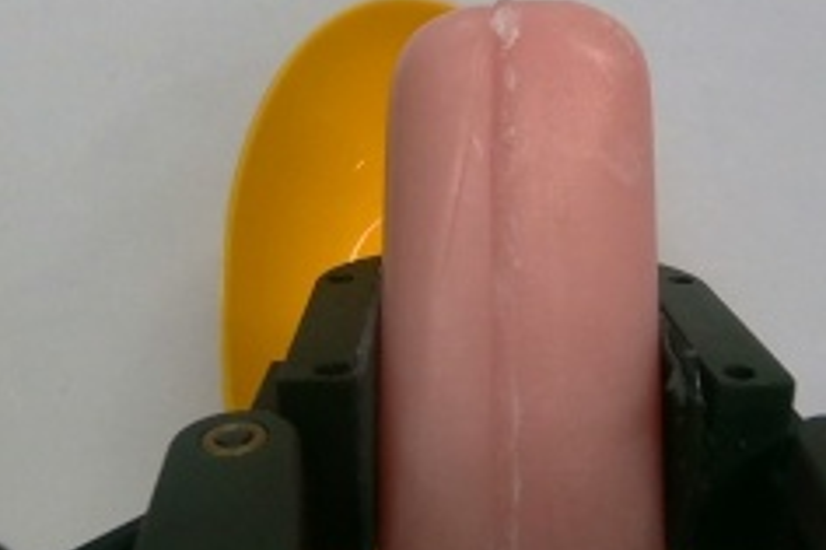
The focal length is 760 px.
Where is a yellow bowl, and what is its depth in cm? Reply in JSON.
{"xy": [309, 187], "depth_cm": 14.3}
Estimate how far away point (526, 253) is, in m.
0.07
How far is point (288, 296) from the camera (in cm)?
14.1
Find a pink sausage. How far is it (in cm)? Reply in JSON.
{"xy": [519, 404], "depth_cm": 6.7}
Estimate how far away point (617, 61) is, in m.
0.07
